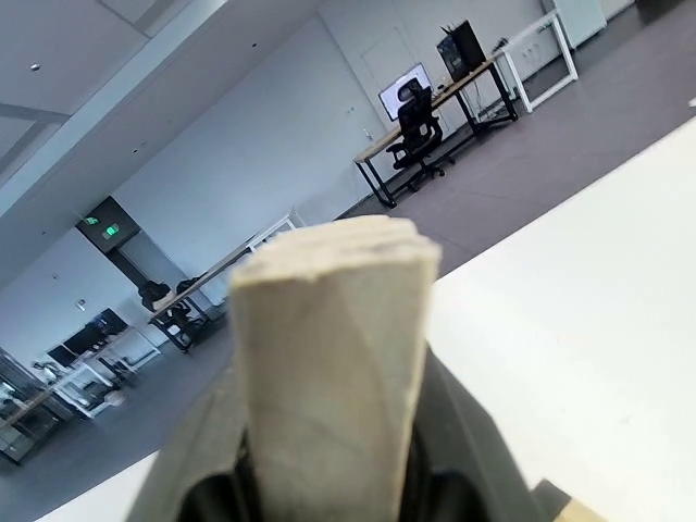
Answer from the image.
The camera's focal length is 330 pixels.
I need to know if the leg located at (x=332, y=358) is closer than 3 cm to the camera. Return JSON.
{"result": false}

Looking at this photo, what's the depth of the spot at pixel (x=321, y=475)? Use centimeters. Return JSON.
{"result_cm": 6.4}

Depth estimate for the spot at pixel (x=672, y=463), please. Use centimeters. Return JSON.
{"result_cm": 17.8}

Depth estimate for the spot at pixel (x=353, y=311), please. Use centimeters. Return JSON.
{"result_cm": 5.3}

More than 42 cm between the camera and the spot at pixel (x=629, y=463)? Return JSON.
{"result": false}

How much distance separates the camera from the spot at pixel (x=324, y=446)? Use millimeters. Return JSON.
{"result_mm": 61}

